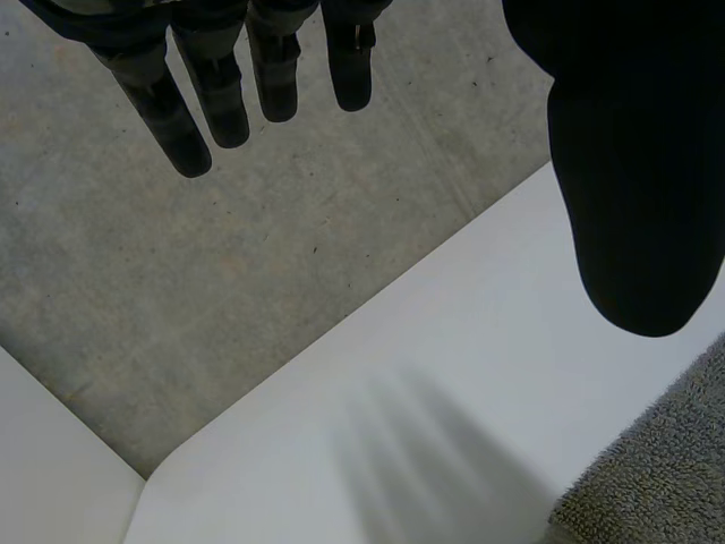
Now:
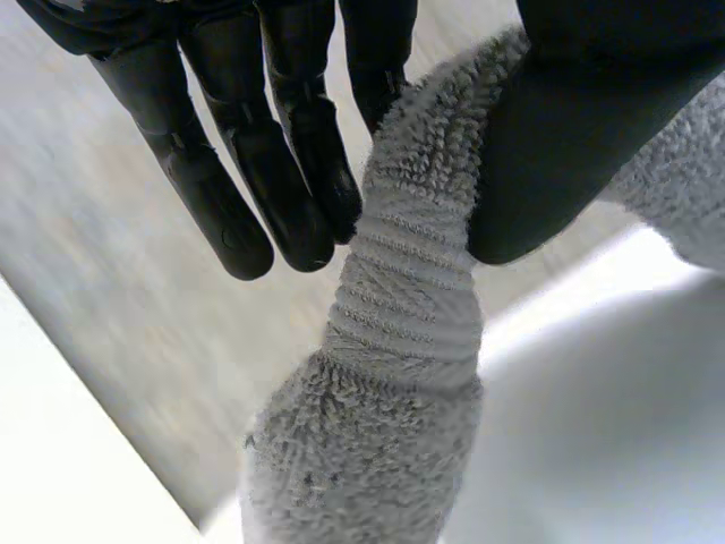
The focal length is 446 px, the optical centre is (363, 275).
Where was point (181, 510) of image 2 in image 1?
[125, 463]
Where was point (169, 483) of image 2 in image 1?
[110, 440]
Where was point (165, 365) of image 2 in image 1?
[92, 326]
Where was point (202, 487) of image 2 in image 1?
[144, 440]
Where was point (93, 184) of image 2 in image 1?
out of view
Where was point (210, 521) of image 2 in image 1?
[155, 471]
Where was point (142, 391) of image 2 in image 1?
[70, 354]
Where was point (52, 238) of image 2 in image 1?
out of view
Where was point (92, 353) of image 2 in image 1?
[10, 320]
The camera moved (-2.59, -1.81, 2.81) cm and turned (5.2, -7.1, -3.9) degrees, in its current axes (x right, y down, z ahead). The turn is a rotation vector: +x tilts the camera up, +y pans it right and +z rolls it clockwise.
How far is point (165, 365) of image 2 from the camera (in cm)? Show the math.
Same point in image 1: (92, 326)
Lens distortion: small
With the camera's turn undone = (92, 326) rotated by (-5.2, 7.1, 3.9) degrees = (156, 347)
Disparity in y = 347 - 365 = -18 px
Pixels from centre = 347 - 275 = 72 px
Depth = (focal length * move down - pixels from centre * move ahead) / disparity = (446 * (-1.81) - 72 * 2.81) / (-18) = (-807.26 - 202.32) / (-18) = -1009.58 / (-18) = 56.1 cm
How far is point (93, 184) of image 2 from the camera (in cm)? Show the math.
Same point in image 1: out of view, so can't triangulate
Depth ≈ 52.4 cm
